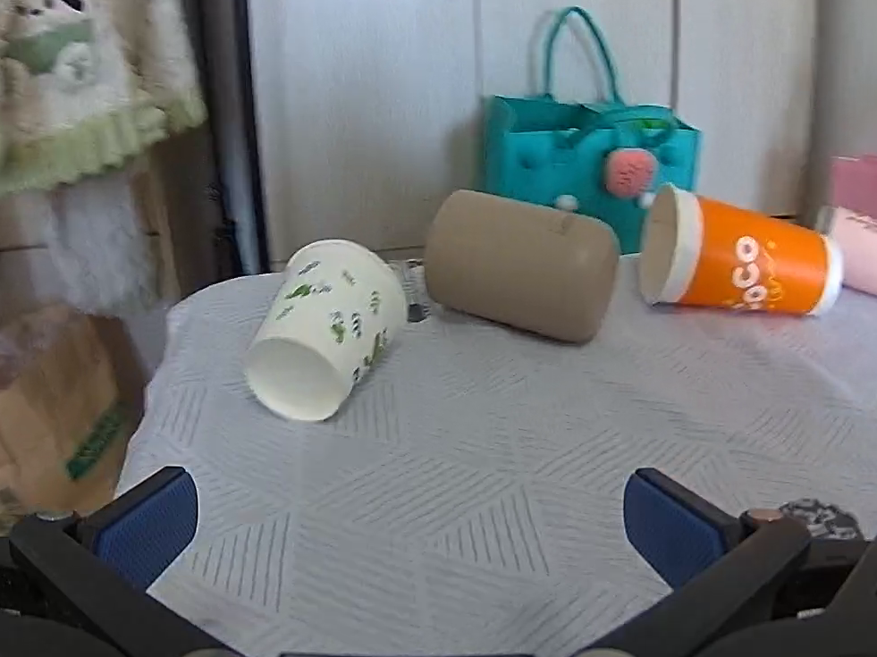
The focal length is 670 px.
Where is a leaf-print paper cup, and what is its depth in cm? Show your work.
Pixel: (338, 312)
Edges: (284, 417), (368, 249)
Size in the image = √((368 − 284)² + (417 − 249)²) = 188 px
Actual size ≈ 9.8 cm
Depth = focal length × actual size ÷ size in the image = 670 × 9.8 ÷ 188 = 34.9 cm
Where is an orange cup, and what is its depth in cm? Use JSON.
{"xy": [705, 251], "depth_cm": 38.5}
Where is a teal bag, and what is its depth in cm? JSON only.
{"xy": [546, 151], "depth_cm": 81.2}
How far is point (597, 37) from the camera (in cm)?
90.3
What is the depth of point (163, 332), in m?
1.158
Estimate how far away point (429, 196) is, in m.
1.018
